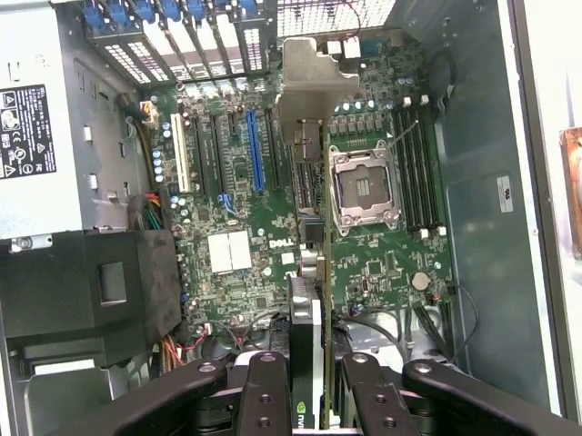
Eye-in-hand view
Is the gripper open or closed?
Closed on a card.
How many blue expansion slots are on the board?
There is one blue expansion slot.
Where along the depth axis is the spot at [515, 300], counting from the camera?
Depth: 29.4 centimeters.
What depth would a depth sensor at the camera report for the motherboard at [236, 182]?
That's 40.3 centimeters.
nearer the camera? the labelled power supply at [65, 182] or the bare processor socket at [364, 187]
It looks like the labelled power supply is nearer.
How far does the spot at [91, 282] lie from the point of view of this shot?
25.5 centimeters, roughly.
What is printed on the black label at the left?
It has white text and warning symbols.
